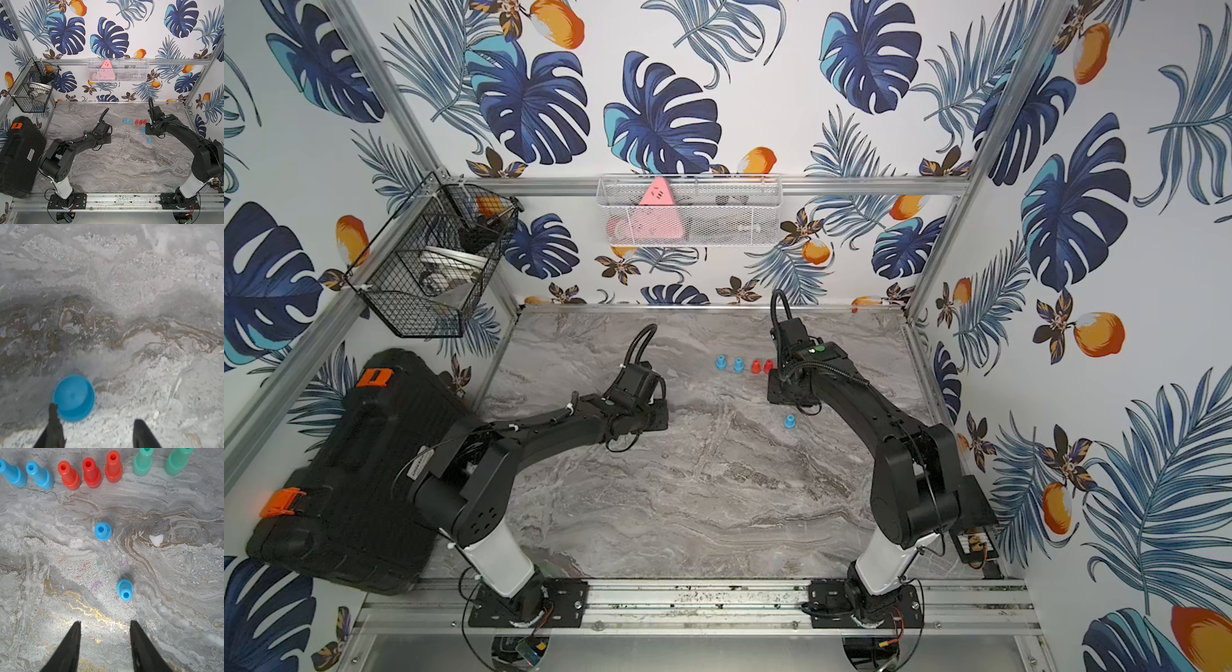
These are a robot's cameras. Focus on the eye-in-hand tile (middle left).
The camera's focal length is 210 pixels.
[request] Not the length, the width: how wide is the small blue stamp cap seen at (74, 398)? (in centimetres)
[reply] 2.4 centimetres
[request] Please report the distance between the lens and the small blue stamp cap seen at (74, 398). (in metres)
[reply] 0.129 metres
